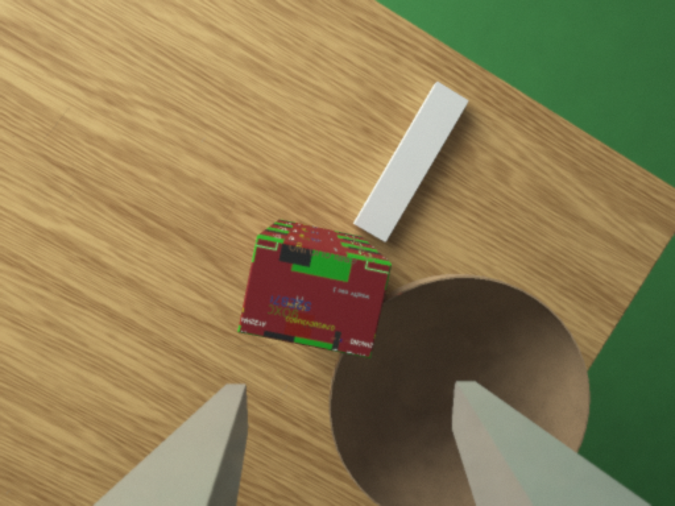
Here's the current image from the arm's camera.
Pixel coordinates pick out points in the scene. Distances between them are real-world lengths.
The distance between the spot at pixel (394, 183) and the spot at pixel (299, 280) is 16.5 centimeters.
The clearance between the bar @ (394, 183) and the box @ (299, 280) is 0.5 centimeters.
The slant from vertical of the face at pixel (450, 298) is 49 deg.
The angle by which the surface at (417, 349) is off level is 0 deg.
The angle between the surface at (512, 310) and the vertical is 36 deg.
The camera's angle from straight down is 7 deg.
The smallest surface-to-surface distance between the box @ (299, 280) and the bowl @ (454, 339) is 0.5 centimeters.
